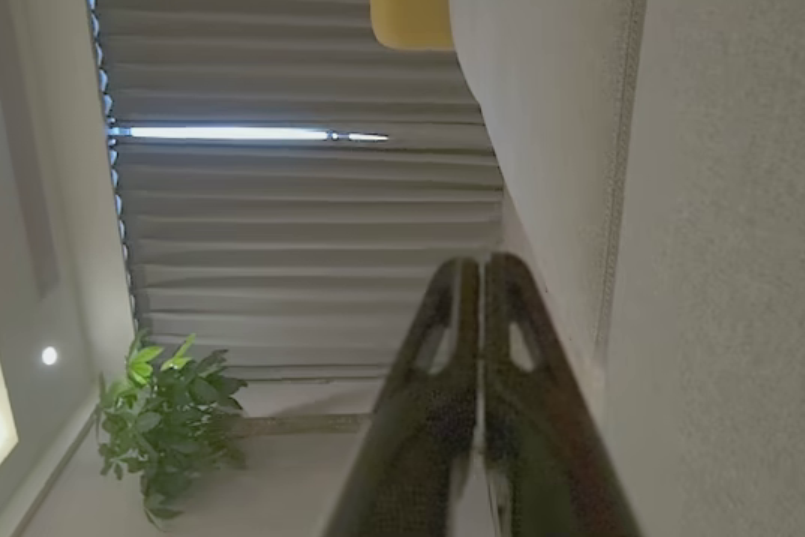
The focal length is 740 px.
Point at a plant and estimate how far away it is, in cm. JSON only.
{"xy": [170, 405], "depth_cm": 333.1}
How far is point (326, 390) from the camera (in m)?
4.314
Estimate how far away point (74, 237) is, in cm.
385.3
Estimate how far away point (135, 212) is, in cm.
389.7
